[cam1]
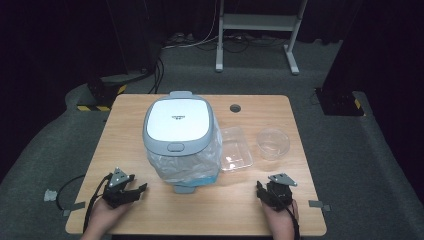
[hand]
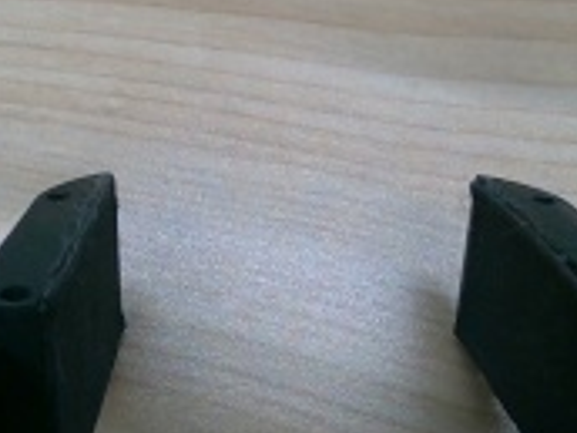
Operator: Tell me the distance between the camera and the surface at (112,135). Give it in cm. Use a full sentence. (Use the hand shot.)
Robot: Measured from the camera, the surface at (112,135) is 12.3 cm away.
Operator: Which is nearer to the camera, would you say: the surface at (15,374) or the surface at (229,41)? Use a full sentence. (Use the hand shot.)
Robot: Comparing how far the surface at (15,374) and the surface at (229,41) are from the camera, the nearer is the surface at (15,374).
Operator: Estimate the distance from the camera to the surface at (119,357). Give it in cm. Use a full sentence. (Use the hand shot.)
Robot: The range from the camera to the surface at (119,357) is 10.5 cm.
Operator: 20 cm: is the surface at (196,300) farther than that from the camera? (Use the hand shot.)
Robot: Nope.
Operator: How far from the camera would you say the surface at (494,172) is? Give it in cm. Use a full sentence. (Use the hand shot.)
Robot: The depth of the surface at (494,172) is 12.5 cm.
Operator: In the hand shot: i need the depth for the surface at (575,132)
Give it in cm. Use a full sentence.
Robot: The estimated depth of the surface at (575,132) from the camera is 13.0 cm.
